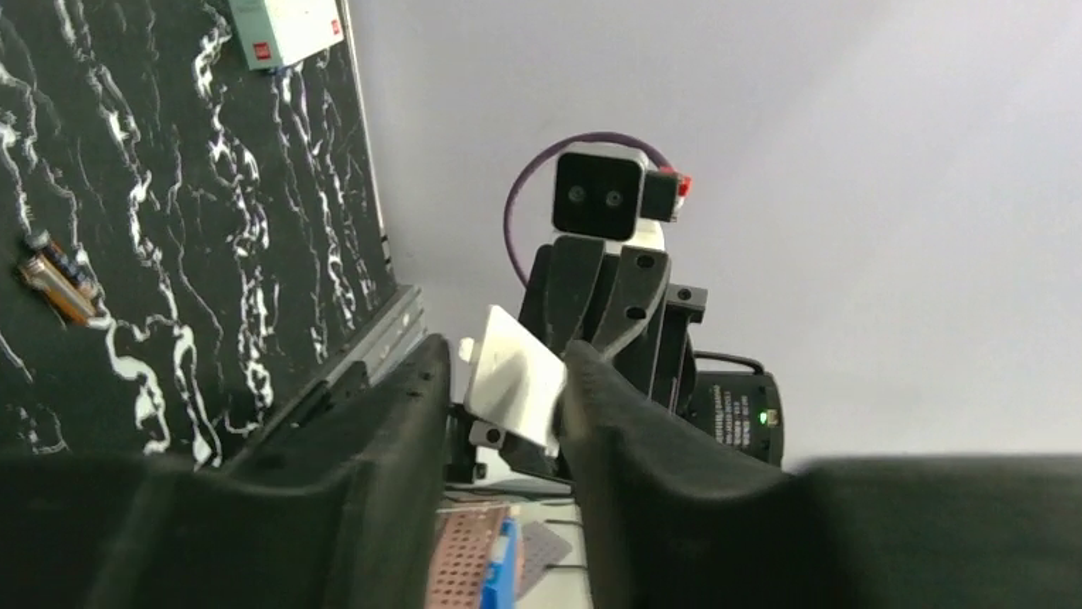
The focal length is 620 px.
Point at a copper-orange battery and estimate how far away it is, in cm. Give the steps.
Pixel: (43, 276)
Edge pixels: (24, 260), (89, 319)
Apparent size = √((89 − 24)² + (319 − 260)²) = 88 px
Real size ≈ 4.2 cm
Distance from the camera = focal length × real size / apparent size = 620 × 4.2 / 88 = 29.6 cm
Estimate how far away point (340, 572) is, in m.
0.062
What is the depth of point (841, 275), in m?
0.705
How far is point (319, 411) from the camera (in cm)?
55.2
